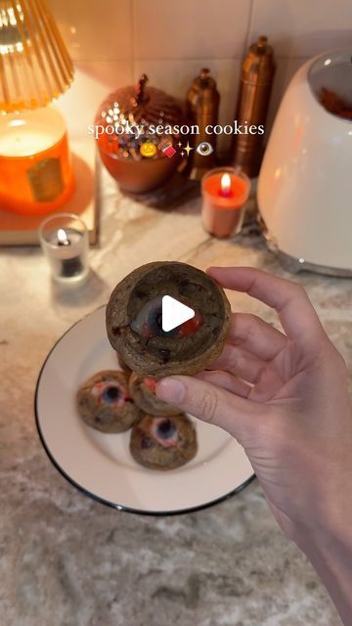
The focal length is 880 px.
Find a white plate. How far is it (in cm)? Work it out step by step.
Pixel: (111, 450)
Edge pixels: (39, 376), (209, 505)
Size in pixels = √((209 - 39)² + (505 - 376)²) = 213 px
Real size ≈ 20.3 cm
Distance = focal length × real size / size in pixels = 880 × 20.3 / 213 = 83.9 cm
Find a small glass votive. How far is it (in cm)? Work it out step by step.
Pixel: (224, 201)
Edge pixels: (220, 238), (228, 167)
Size in pixels = √((228 - 220)² + (238 - 167)²) = 71 px
Real size ≈ 8.0 cm
Distance = focal length × real size / size in pixels = 880 × 8.0 / 71 = 99.2 cm
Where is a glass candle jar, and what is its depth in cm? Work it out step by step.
Pixel: (66, 246)
Edge pixels: (58, 213), (73, 283)
Size in pixels = √((73 - 58)² + (283 - 213)²) = 72 px
Real size ≈ 7.7 cm
Distance = focal length × real size / size in pixels = 880 × 7.7 / 72 = 94.1 cm
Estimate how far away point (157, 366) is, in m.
0.726
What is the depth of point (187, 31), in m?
0.957
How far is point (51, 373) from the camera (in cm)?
87.4
